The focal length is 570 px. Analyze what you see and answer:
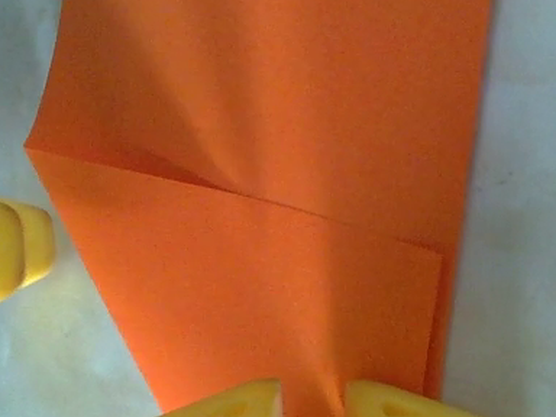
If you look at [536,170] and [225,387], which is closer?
[536,170]

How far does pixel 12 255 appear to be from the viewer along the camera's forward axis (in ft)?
0.321

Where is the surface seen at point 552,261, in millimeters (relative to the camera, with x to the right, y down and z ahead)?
(37, 7, 74)

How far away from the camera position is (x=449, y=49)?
0.260 ft

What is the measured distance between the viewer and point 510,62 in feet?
0.244

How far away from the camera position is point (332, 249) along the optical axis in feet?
0.307

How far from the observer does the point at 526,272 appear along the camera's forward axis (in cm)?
7.6

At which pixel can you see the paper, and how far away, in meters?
(287, 57), 0.096 meters

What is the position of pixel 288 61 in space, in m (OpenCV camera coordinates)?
(0.002, -0.025, 0.096)

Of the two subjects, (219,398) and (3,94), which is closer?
(219,398)

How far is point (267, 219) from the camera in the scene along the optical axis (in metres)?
0.101

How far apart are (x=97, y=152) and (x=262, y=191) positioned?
4.5 centimetres

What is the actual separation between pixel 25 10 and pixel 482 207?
0.404ft

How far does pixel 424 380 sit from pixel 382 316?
0.011 m

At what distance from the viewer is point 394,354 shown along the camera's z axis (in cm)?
8.9

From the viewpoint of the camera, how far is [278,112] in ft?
0.322

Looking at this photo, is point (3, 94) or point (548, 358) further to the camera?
point (3, 94)

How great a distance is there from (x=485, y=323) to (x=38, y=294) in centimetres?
11.6
